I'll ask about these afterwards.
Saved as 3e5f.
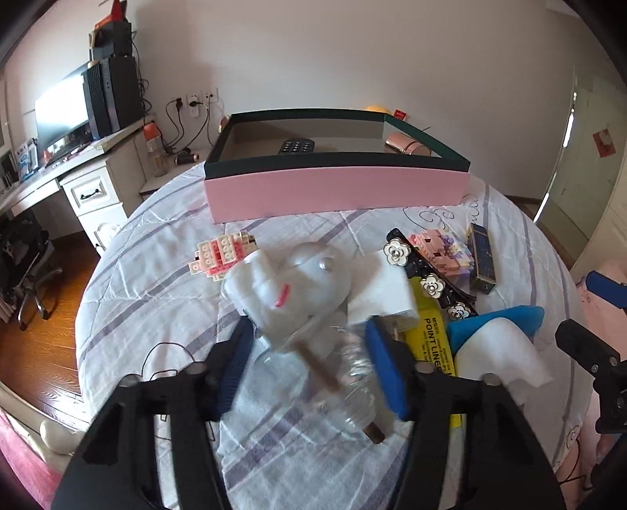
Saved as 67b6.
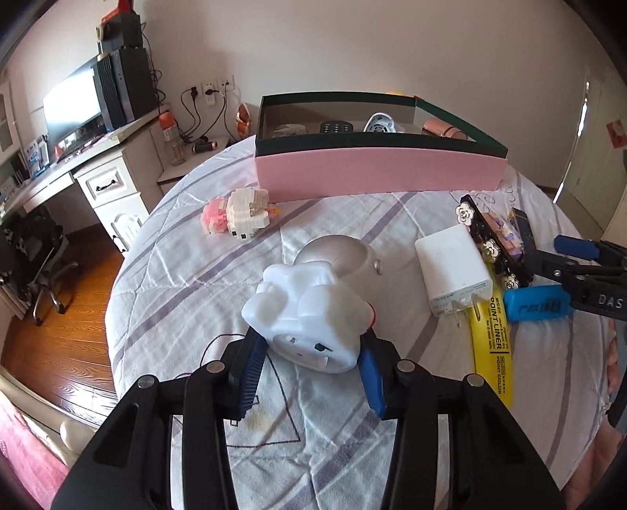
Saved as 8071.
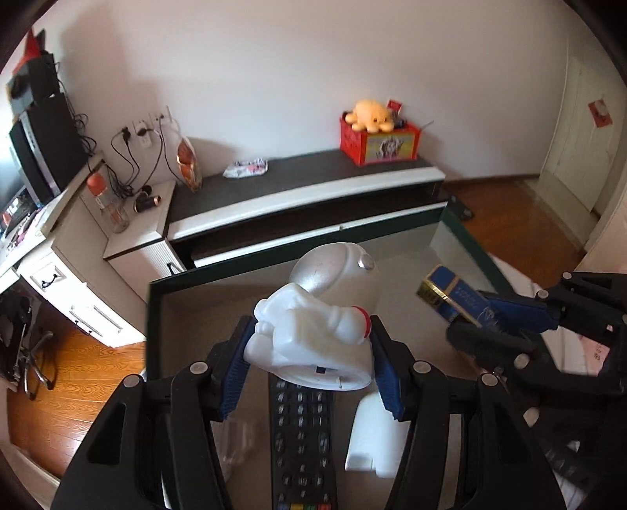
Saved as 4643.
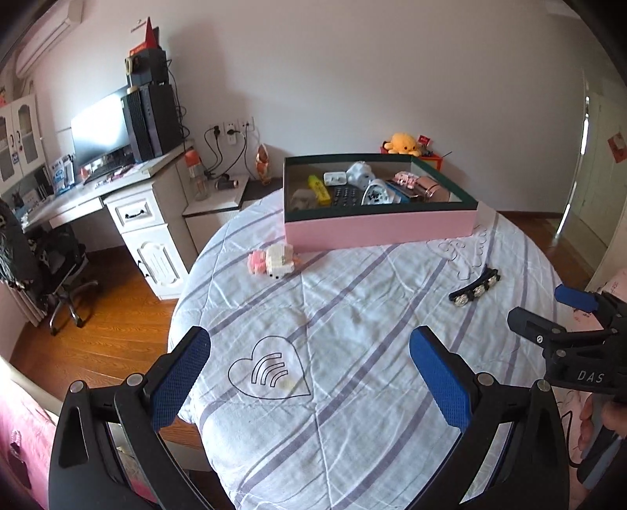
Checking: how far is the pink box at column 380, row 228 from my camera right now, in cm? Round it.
Roughly 29cm.
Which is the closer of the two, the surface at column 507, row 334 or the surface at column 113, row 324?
The surface at column 507, row 334.
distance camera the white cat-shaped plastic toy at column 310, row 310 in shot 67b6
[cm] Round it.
Roughly 8cm.
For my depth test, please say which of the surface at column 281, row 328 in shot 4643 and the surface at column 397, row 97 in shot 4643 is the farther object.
The surface at column 397, row 97 in shot 4643.
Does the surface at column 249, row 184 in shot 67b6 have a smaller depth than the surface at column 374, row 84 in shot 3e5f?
Yes.
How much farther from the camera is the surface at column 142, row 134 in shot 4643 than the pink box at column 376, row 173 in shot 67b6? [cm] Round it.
61cm.
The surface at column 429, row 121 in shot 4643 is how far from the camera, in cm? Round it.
Roughly 119cm.
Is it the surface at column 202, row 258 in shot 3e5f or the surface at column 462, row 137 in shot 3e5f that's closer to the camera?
The surface at column 202, row 258 in shot 3e5f.
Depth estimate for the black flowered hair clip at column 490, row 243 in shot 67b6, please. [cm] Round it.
Roughly 12cm.
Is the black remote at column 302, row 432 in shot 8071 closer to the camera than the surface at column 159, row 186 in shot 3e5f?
Yes.
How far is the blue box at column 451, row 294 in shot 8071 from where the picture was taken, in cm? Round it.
Roughly 11cm.
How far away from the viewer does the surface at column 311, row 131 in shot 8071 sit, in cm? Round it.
Roughly 99cm.
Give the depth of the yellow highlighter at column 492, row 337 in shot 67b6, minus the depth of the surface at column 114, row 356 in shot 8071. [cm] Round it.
-73cm.
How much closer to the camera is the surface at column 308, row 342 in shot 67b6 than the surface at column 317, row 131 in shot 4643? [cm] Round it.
113cm.
